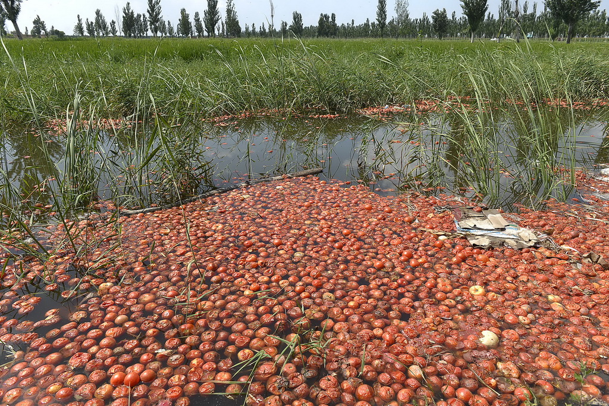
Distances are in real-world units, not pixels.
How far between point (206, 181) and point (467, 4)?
30.7m

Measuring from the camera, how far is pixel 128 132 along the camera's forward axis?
4965 millimetres

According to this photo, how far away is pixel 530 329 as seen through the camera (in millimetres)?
1663

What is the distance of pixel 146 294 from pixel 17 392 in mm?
664

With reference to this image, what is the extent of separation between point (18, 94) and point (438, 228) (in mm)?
5519

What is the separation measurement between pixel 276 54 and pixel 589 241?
4.50 metres

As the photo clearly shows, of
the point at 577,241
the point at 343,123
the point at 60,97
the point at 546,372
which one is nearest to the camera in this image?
the point at 546,372

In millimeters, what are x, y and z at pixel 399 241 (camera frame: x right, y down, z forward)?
(652, 268, 2463)

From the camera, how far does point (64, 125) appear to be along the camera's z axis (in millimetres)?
5160

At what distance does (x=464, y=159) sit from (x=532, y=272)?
7.07 ft

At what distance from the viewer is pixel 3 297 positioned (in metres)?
1.95

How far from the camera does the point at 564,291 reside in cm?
192

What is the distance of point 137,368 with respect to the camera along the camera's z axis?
149cm

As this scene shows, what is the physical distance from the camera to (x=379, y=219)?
9.16ft

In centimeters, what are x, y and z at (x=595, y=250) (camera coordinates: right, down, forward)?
(183, 30, 225)

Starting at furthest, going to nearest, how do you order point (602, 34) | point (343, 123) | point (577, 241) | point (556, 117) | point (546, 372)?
point (602, 34)
point (343, 123)
point (556, 117)
point (577, 241)
point (546, 372)

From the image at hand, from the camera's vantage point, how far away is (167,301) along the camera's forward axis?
6.29 feet

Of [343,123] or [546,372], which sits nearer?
[546,372]

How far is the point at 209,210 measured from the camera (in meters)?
3.02

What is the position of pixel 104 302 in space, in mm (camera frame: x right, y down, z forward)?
(-1062, 525, 1901)

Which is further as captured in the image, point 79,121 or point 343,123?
point 343,123

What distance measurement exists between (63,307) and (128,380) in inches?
28.9

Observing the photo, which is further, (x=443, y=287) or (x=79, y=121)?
(x=79, y=121)
